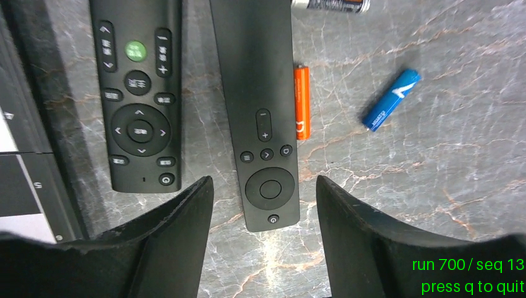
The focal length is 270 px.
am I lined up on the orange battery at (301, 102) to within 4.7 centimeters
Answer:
Yes
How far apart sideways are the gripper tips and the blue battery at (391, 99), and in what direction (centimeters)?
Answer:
right by 7.8
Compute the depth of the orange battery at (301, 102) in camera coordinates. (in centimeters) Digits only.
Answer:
15.4
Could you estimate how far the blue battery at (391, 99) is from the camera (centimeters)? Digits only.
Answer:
16.3
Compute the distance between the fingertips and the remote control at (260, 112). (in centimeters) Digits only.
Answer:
3.9
